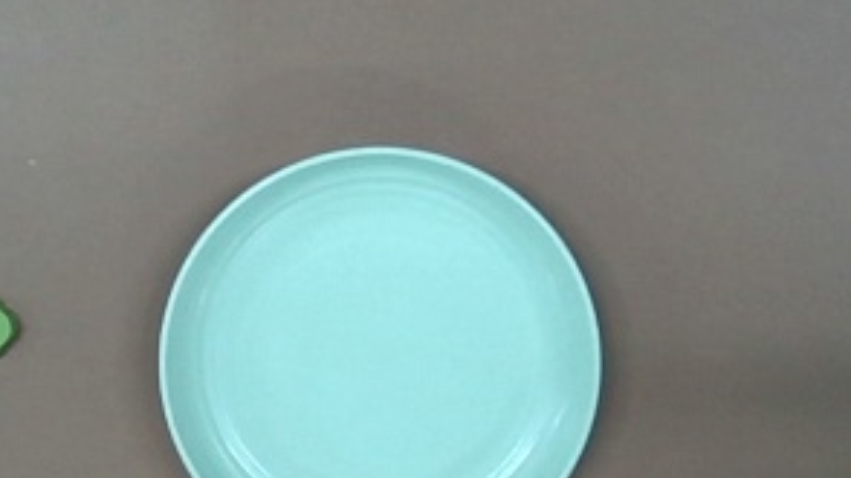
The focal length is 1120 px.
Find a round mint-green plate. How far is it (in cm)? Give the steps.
Pixel: (377, 325)
Edges: (160, 363), (600, 363)
Size in pixels = 600 − 160 = 440 px
Real size ≈ 19.8 cm
Depth = focal length × real size ÷ size in pixels = 1120 × 19.8 ÷ 440 = 50.4 cm
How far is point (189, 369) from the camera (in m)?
0.512
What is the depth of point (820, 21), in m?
0.498
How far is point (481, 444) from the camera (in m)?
0.529
